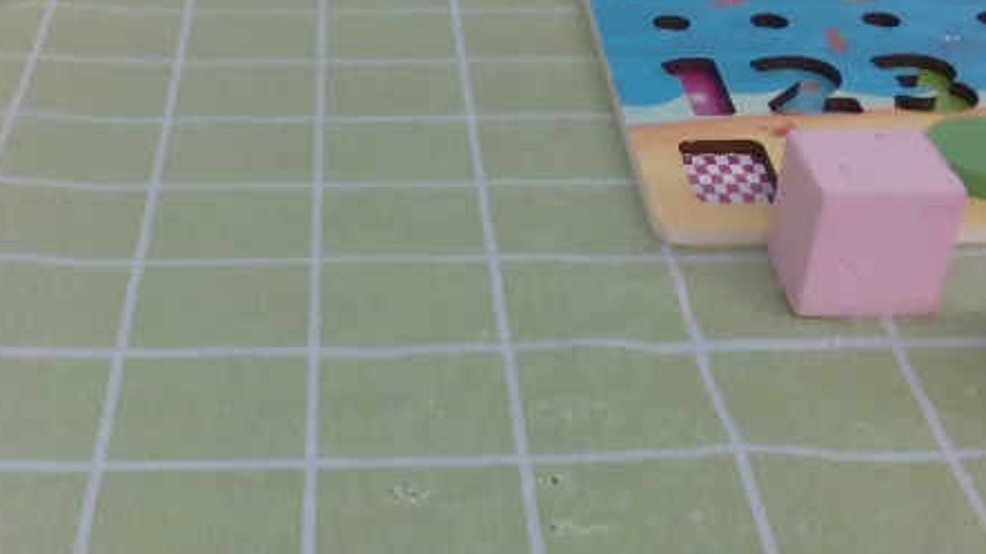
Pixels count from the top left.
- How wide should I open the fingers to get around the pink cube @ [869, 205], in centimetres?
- Close to 4.6 centimetres.
